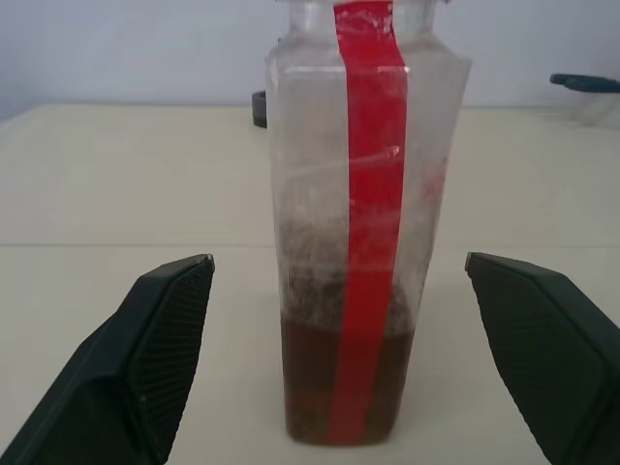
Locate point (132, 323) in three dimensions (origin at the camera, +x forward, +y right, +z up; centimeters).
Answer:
(6.5, -3.0, -1.5)

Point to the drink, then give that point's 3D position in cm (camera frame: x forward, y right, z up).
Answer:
(339, 383), at (13.1, 1.1, -5.1)

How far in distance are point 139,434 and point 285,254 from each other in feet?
0.205

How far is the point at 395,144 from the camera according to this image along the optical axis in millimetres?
92

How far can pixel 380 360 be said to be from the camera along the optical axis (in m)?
0.127

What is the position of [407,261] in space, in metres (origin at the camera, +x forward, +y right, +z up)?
(0.111, 0.028, -0.008)

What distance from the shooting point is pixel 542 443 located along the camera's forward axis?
70mm

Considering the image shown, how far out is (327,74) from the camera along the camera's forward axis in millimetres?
86

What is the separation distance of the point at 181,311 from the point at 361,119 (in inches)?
2.30

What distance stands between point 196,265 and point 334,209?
38 millimetres

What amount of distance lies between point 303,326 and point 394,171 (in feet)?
0.189

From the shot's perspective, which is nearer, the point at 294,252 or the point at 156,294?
the point at 156,294

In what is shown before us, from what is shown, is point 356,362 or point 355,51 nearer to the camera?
point 355,51

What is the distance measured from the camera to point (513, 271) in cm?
8.0

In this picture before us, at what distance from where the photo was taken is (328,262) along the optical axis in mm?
110

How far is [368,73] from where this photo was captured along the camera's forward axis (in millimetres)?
85

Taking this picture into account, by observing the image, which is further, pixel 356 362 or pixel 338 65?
pixel 356 362

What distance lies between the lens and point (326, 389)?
0.133m
